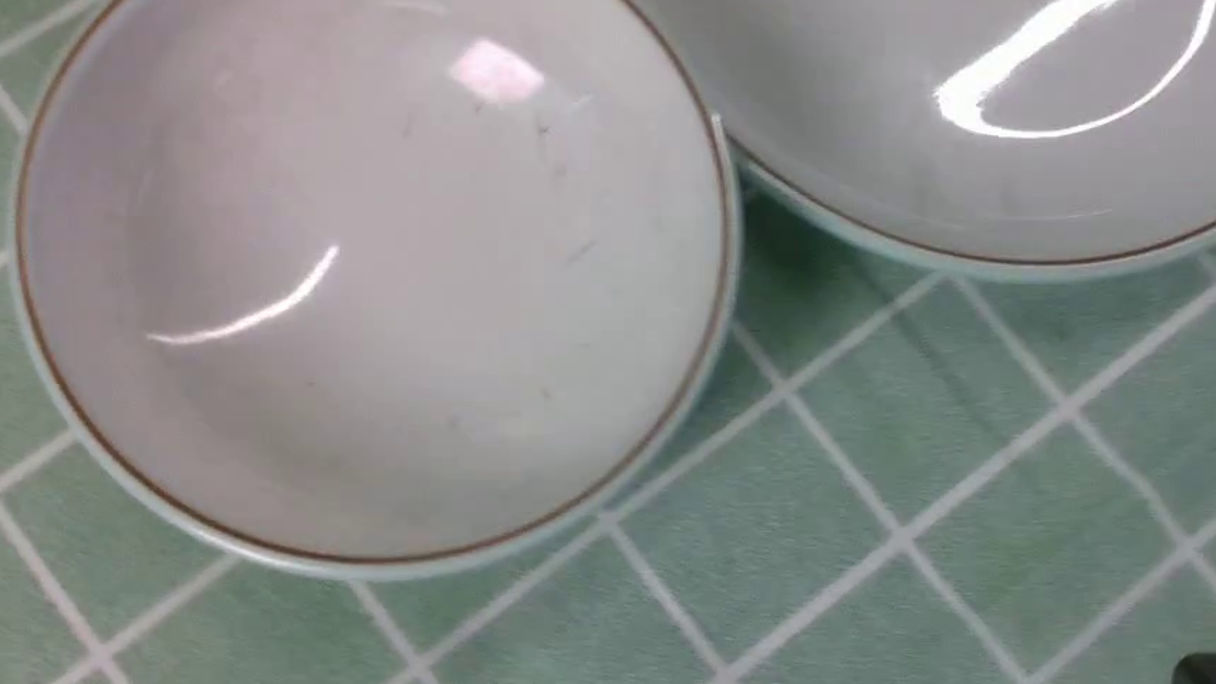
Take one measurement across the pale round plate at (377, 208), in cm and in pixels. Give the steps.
Actual span: about 12.7 cm
Opposite edges: (71, 417), (674, 55)
Span in pixels = sqrt((674 - 71)^2 + (417 - 55)^2) = 703 px
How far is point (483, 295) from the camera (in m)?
0.274
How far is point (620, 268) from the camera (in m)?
0.268
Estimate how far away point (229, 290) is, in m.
0.265
